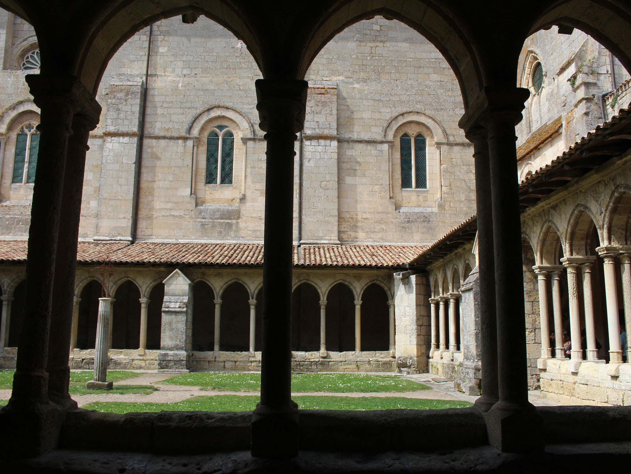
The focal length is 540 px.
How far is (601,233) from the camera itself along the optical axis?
8.21m

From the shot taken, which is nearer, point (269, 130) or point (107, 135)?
point (269, 130)

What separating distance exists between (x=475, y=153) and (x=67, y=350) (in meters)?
3.53

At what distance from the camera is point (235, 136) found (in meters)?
20.2

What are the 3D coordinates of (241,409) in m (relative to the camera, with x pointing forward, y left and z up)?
(7.33, 1.00, -2.31)

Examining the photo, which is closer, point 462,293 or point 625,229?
point 625,229

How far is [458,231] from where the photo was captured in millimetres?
11186

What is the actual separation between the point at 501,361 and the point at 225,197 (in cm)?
1700

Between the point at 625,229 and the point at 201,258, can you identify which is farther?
the point at 201,258

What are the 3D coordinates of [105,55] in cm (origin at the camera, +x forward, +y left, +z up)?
(454, 173, 150)

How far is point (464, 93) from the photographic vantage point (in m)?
4.45

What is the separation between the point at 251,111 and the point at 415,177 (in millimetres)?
6560

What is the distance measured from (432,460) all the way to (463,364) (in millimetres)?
7740

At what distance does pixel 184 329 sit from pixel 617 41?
13.5m

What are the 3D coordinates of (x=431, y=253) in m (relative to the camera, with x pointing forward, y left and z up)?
(13.95, -2.99, -0.42)

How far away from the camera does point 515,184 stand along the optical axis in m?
3.81

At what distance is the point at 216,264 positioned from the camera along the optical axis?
1609 cm

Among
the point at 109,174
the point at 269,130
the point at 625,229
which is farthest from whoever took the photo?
the point at 109,174

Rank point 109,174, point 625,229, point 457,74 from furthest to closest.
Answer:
point 109,174 > point 625,229 > point 457,74

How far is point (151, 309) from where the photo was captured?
1901 centimetres

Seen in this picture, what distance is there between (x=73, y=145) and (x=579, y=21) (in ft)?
13.8

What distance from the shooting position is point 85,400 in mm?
8448

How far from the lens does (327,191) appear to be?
766 inches
